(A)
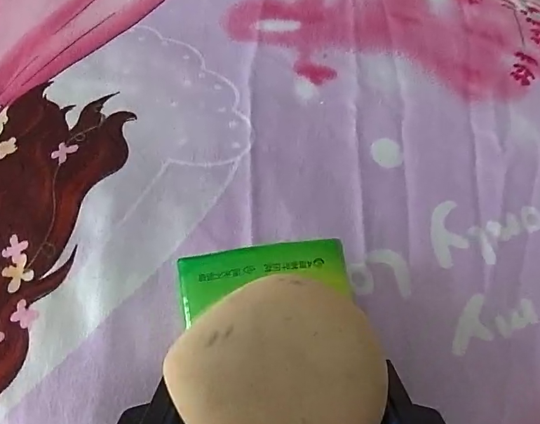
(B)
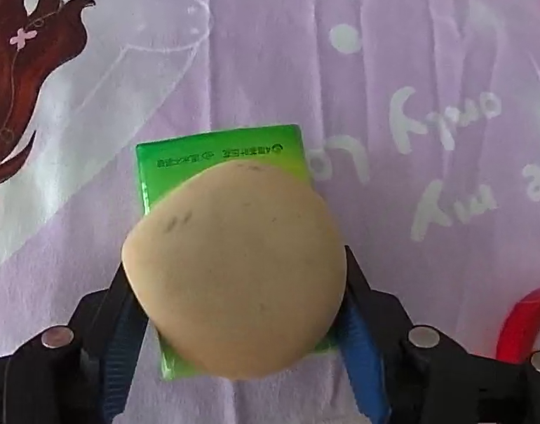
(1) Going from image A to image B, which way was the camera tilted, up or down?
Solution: down
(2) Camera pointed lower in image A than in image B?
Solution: no
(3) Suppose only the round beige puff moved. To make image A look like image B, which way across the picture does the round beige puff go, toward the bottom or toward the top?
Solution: toward the top
